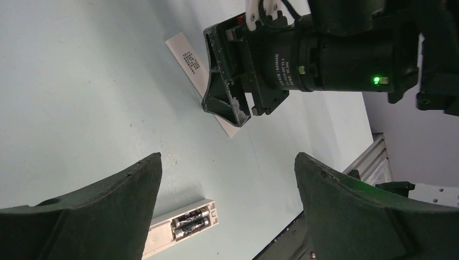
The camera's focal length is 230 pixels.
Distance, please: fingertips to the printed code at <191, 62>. 7.7 inches
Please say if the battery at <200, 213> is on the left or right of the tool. left
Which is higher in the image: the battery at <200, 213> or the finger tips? the finger tips
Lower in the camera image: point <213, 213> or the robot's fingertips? point <213, 213>
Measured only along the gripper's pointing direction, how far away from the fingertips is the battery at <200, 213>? 0.7 inches
